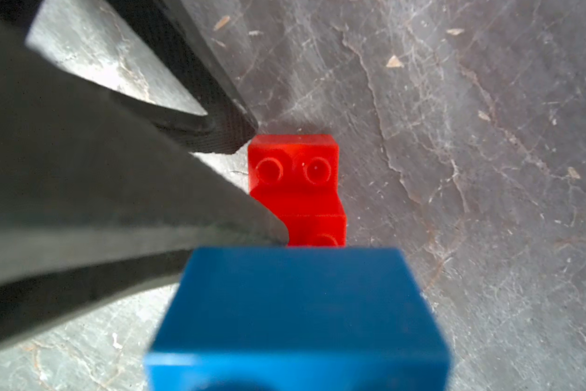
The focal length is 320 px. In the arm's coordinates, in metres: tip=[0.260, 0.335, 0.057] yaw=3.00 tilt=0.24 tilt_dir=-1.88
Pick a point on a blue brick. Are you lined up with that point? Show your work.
Blue brick: pixel (240, 353)
Going straight down, the gripper lands at: (289, 267)
Offset right in the picture ≈ -0.008 m
Offset up in the picture ≈ 0.041 m (as if seen from straight overhead; perspective puts the point's pixel below the landing spot)
Picture right, in the arm's axes = (cos(yaw), sin(yaw)) = (cos(3.00), sin(3.00)) = (-0.990, 0.141)
Picture up, in the arm's axes = (-sin(yaw), cos(yaw)) = (-0.141, -0.990)
Move = offset right × picture right + offset up × picture up = -0.008 × (-0.990, 0.141) + 0.041 × (-0.141, -0.990) = (0.002, -0.042) m
Goal = tip + move = (0.260, 0.335) + (0.002, -0.042) = (0.262, 0.293) m
Length of the move = √(0.002² + (-0.042)²) = 0.042 m
Lined up (within 0.02 m)? 0.042 ≥ 0.02, so no
